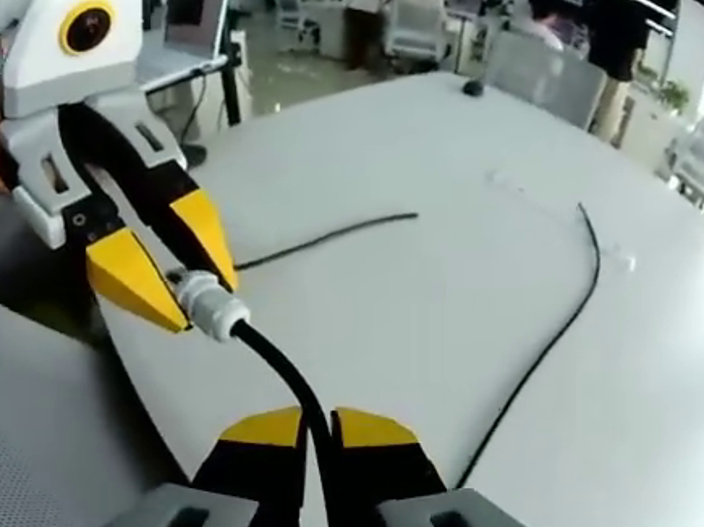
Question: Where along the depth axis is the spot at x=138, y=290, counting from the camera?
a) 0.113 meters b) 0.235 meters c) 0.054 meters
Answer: a)

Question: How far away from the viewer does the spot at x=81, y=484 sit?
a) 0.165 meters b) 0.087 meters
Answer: a)

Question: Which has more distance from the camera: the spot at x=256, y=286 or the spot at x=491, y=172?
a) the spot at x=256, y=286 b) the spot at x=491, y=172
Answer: b)

